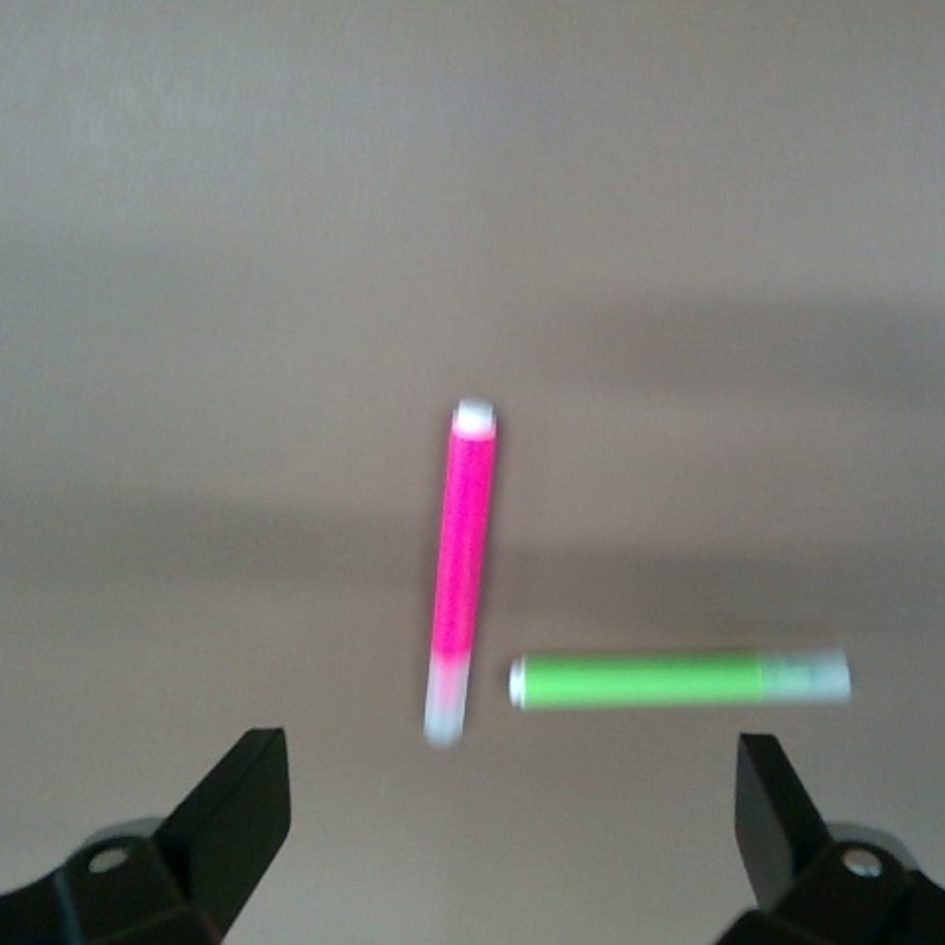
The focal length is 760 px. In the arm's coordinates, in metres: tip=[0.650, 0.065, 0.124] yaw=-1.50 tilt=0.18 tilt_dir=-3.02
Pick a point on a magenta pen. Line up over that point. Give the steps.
Magenta pen: pixel (473, 438)
Spot straight below the gripper: (536, 537)
Offset right in the picture: about -0.021 m
Offset up in the picture: about 0.041 m
Picture right, in the arm's axes = (cos(yaw), sin(yaw)) = (cos(-1.50), sin(-1.50)) = (0.071, -0.997)
Picture up, in the arm's axes = (-sin(yaw), cos(yaw)) = (0.997, 0.071)
Move = offset right * picture right + offset up * picture up = -0.021 * (0.071, -0.997) + 0.041 * (0.997, 0.071) = (0.039, 0.024) m
Target = tip + move = (0.650, 0.065) + (0.039, 0.024) = (0.689, 0.089) m
Length of the move = sqrt(0.039^2 + 0.024^2) = 0.046 m
Lined up before the move (within 0.02 m)? 0.046 >= 0.02, so no
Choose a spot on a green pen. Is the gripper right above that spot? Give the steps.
Green pen: pixel (548, 680)
Spot straight below the gripper: (536, 537)
Offset right in the picture: about 0.003 m
Offset up in the picture: about -0.059 m
Picture right, in the arm's axes = (cos(yaw), sin(yaw)) = (cos(-1.50), sin(-1.50)) = (0.071, -0.997)
Picture up, in the arm's axes = (-sin(yaw), cos(yaw)) = (0.997, 0.071)
Move = offset right * picture right + offset up * picture up = 0.003 * (0.071, -0.997) + (-0.059) * (0.997, 0.071) = (-0.059, -0.007) m
Target = tip + move = (0.650, 0.065) + (-0.059, -0.007) = (0.591, 0.058) m
Length of the move = sqrt((-0.059)^2 + (-0.007)^2) = 0.059 m
Lined up (within 0.02 m)? 0.059 >= 0.02, so no
